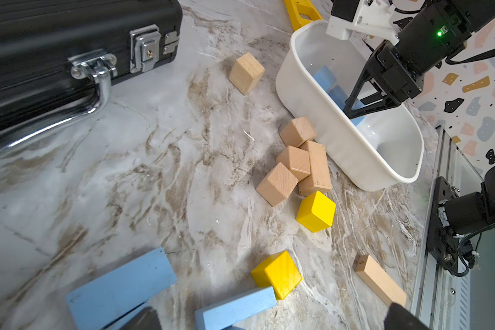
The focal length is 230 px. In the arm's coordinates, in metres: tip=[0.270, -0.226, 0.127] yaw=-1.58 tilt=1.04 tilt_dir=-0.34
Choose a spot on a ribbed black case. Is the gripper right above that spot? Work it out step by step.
Ribbed black case: at (25, 23)
Going straight down, the gripper lands at: (213, 316)
Offset right in the picture ≈ -0.146 m
Offset up in the picture ≈ 0.149 m
Picture right, in the arm's axes = (cos(yaw), sin(yaw)) = (cos(-1.58), sin(-1.58)) = (-0.009, -1.000)
Picture up, in the arm's axes = (-sin(yaw), cos(yaw)) = (1.000, -0.009)
Move = offset right × picture right + offset up × picture up = -0.146 × (-0.009, -1.000) + 0.149 × (1.000, -0.009) = (0.150, 0.145) m
New position = tip + move = (0.270, -0.226) + (0.150, 0.145) = (0.420, -0.081) m
Length of the move = √(0.150² + 0.145²) = 0.209 m
Lined up (within 0.02 m)? 0.209 ≥ 0.02, so no
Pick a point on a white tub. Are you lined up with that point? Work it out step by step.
White tub: at (384, 133)
Going straight down, the gripper lands at: (213, 316)
Offset right in the picture ≈ 0.281 m
Offset up in the picture ≈ 0.273 m
Picture right, in the arm's axes = (cos(yaw), sin(yaw)) = (cos(-1.58), sin(-1.58)) = (-0.009, -1.000)
Picture up, in the arm's axes = (-sin(yaw), cos(yaw)) = (1.000, -0.009)
Move = offset right × picture right + offset up × picture up = 0.281 × (-0.009, -1.000) + 0.273 × (1.000, -0.009) = (0.270, -0.283) m
New position = tip + move = (0.270, -0.226) + (0.270, -0.283) = (0.540, -0.509) m
Length of the move = √(0.270² + (-0.283)²) = 0.391 m
Lined up (within 0.02 m)? 0.391 ≥ 0.02, so no
